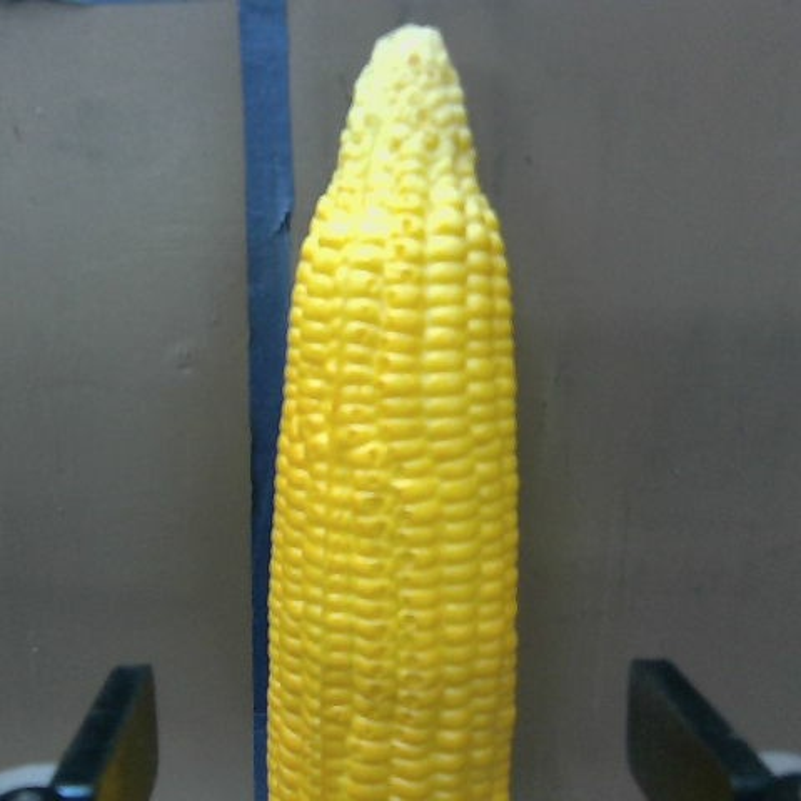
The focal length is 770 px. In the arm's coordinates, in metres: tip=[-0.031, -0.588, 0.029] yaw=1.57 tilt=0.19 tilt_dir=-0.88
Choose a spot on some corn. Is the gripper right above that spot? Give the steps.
Corn: pixel (392, 591)
Spot straight below the gripper: (384, 680)
Offset right in the image: about 0.003 m
Offset up in the image: about 0.029 m
Image right, in the arm's axes = (cos(yaw), sin(yaw)) = (cos(1.57), sin(1.57)) = (0.001, 1.000)
Image up, in the arm's axes = (-sin(yaw), cos(yaw)) = (-1.000, 0.001)
Move = offset right * image right + offset up * image up = 0.003 * (0.001, 1.000) + 0.029 * (-1.000, 0.001) = (-0.029, 0.003) m
New position = tip + move = (-0.031, -0.588) + (-0.029, 0.003) = (-0.060, -0.585) m
Length of the move = sqrt((-0.029)^2 + 0.003^2) = 0.029 m
Lined up (within 0.02 m)? 0.029 >= 0.02, so no
